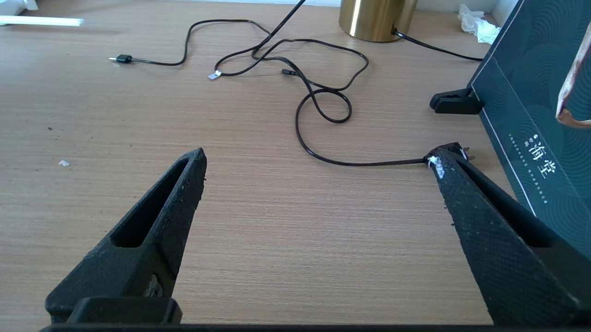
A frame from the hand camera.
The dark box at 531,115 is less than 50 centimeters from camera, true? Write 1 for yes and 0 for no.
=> 1
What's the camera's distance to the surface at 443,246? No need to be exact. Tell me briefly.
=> Estimated at 29 centimeters.
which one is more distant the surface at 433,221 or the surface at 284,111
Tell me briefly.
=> My answer is the surface at 284,111.
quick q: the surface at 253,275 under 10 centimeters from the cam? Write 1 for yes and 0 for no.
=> 0
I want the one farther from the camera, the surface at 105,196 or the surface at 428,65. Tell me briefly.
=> The surface at 428,65, it's more distant.
